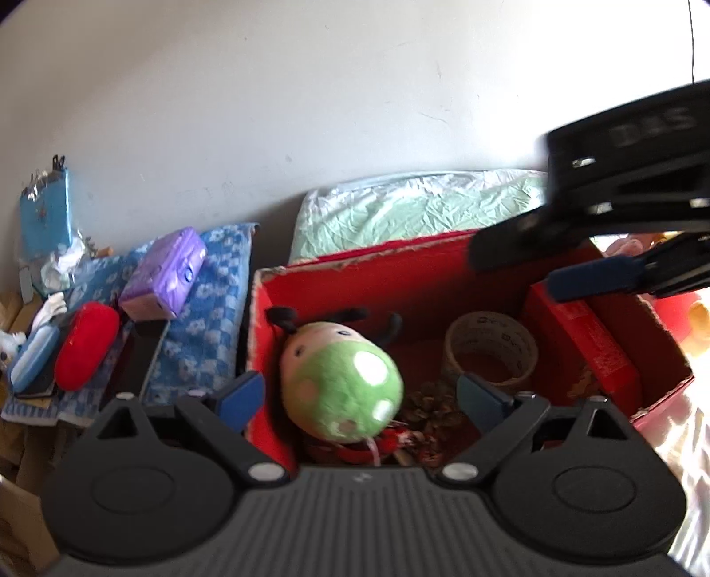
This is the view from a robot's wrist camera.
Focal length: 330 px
1. Depth-wise, how much farther is point (x=231, y=152) than the pine cone at (x=433, y=406), in cm? Digits only.
29.9
2. If I'm looking through this camera, how far away is the purple tissue pack at (x=164, y=280), in cm? Digits only.
39.1
3. Work out which of the green sheet at (x=400, y=213) and the small red carton at (x=581, y=337) is closer to the camera.
small red carton
4. What's the camera's distance to the tape roll at (x=491, y=351), in cm? Digits only.
29.6
5. From the camera's point of view, is the green plush toy at (x=342, y=391) or the red case at (x=84, y=346) farther away?
red case
6. If I'm looking through this camera, how far away is the red cardboard box at (x=377, y=275), in cm? Digits only.
26.8
7. distance camera point (x=625, y=343)
I need it in cm. Digits only.
21.0
8. Looking at this photo, what's the depth of point (x=329, y=138), in cm? Digits only.
57.5
